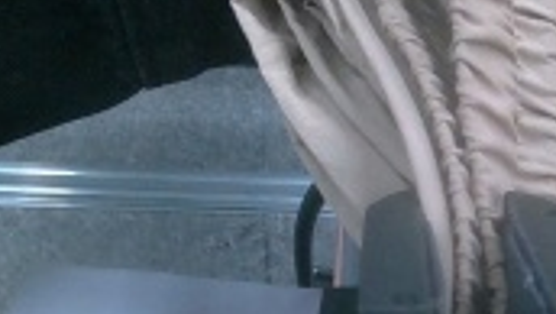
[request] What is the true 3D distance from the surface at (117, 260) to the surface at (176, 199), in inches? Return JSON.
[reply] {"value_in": 5}
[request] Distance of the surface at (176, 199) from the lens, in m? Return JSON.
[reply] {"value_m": 1.17}
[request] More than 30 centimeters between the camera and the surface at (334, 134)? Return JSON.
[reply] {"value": false}
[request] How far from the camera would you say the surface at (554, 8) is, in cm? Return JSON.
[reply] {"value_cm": 12}
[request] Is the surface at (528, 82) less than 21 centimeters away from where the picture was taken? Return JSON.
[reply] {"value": true}
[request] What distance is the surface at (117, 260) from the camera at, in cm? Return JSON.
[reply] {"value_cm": 110}
